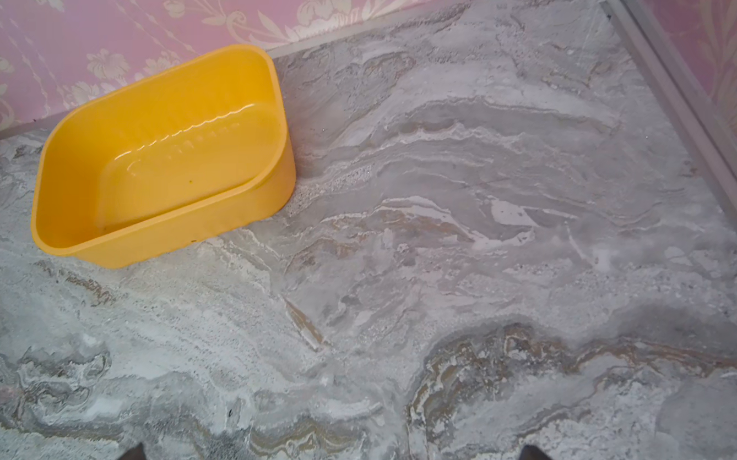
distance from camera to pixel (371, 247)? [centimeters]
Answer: 32.0 centimeters.
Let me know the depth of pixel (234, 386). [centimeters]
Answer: 28.1 centimeters.
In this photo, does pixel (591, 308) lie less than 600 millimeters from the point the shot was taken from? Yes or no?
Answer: Yes.
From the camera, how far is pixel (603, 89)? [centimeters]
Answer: 35.8 centimeters.
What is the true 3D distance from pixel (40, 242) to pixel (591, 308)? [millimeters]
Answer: 439 millimeters.
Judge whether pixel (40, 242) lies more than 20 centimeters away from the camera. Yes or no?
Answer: Yes.
